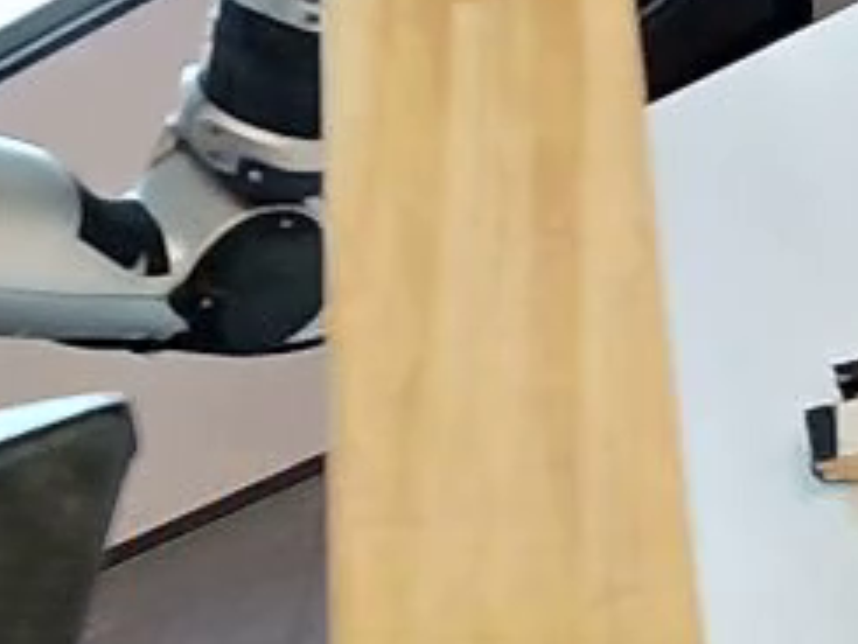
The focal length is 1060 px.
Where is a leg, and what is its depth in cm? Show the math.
Position in the image: (509, 376)
Edge pixels: (330, 340), (666, 329)
Span in pixels = √((666 − 330)² + (340 − 329)²) = 336 px
True span ≈ 2.9 cm
Distance from the camera = focal length × true span / span in pixels = 1060 × 2.9 / 336 = 9.1 cm
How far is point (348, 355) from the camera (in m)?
0.093
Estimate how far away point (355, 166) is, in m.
0.100
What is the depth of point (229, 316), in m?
0.433
